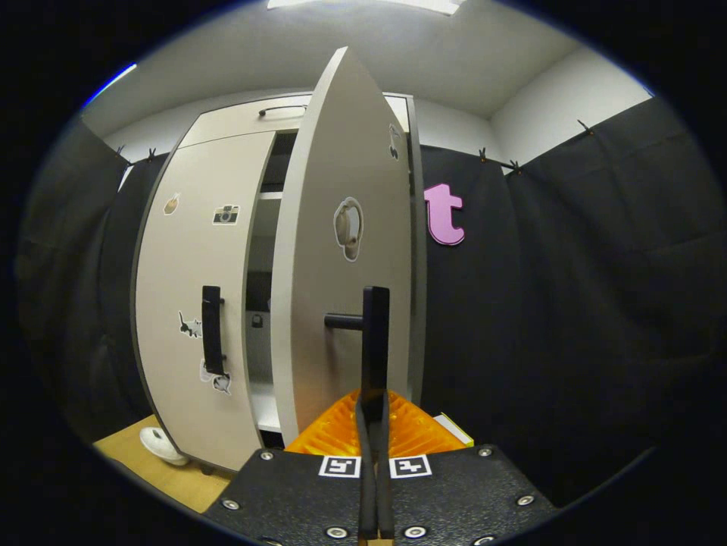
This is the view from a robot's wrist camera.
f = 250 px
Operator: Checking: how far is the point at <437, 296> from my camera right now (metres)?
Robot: Somewhere near 0.339 metres.
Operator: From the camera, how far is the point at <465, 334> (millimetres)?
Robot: The depth is 333 millimetres.
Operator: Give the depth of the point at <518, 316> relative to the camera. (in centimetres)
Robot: Estimated at 34.6 centimetres.
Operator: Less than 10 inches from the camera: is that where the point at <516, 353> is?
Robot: No
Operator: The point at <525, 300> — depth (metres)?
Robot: Roughly 0.344 metres from the viewpoint.
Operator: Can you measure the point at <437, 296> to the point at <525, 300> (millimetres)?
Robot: Looks like 169 millimetres.
